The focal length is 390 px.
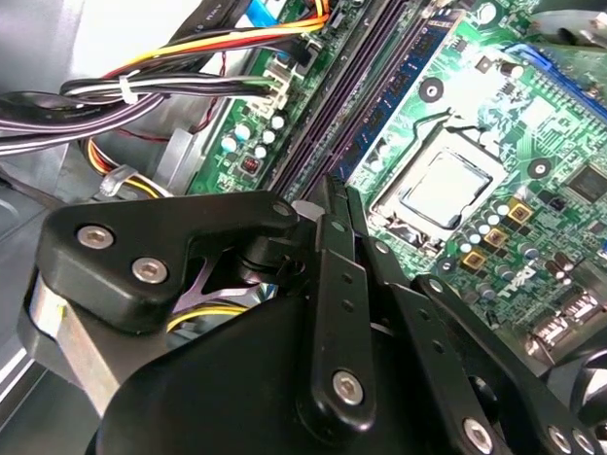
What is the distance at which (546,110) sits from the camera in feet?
0.623

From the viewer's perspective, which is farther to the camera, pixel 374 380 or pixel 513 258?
pixel 513 258

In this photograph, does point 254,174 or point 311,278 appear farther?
point 254,174

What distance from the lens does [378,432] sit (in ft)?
0.221

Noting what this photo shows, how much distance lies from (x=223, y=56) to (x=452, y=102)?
0.371 ft

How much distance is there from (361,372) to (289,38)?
0.404 feet

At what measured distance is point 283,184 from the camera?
0.211m

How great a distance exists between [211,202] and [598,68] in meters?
0.144

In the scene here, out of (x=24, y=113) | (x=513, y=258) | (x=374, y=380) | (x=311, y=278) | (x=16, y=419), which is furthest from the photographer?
(x=513, y=258)

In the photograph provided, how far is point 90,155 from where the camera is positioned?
177mm

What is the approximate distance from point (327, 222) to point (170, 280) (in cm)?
5.9

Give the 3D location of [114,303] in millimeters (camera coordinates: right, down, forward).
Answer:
(-34, 14, 69)

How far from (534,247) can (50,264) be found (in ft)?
0.788

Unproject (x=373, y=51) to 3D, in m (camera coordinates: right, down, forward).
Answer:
(0.032, -0.081, 0.176)

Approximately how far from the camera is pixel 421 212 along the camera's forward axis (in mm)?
214

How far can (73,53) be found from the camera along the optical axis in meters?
0.202

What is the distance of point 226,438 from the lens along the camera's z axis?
5.5 centimetres

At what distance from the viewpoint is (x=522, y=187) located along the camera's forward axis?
0.691 feet

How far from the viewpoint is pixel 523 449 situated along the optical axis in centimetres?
8.1

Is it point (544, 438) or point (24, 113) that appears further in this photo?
point (24, 113)

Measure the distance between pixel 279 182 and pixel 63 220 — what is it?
0.137m

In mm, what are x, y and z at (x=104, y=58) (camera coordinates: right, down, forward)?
(-106, -90, 203)

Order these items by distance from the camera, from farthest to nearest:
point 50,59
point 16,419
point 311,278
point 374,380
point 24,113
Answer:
point 50,59
point 16,419
point 24,113
point 311,278
point 374,380
